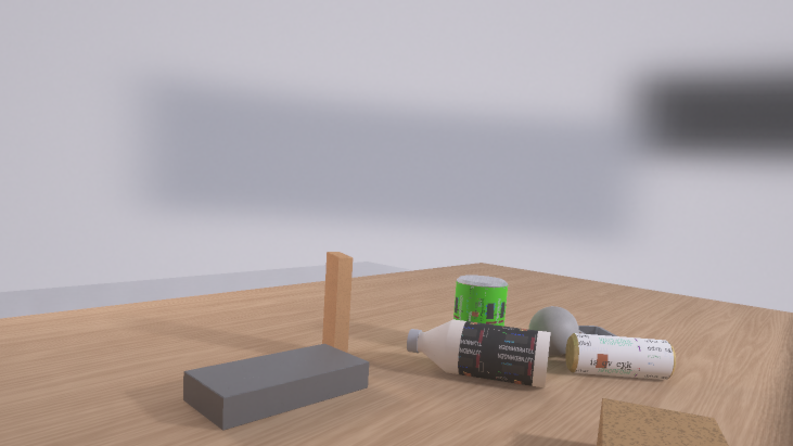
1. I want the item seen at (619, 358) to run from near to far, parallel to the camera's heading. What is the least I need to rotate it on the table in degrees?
85
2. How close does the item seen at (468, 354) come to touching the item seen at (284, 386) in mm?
81
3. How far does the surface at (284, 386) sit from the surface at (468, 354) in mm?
220
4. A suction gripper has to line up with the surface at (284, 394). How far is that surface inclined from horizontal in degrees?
90
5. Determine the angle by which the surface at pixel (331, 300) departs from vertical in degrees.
0
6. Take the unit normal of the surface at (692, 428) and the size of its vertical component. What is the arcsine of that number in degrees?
90
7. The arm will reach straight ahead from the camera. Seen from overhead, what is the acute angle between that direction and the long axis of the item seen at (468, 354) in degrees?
72
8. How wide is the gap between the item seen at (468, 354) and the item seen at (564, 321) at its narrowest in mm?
70
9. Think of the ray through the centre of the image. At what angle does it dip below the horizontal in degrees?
3
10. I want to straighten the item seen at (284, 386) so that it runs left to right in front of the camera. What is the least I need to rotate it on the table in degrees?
43
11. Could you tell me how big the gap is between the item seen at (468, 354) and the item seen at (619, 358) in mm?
37
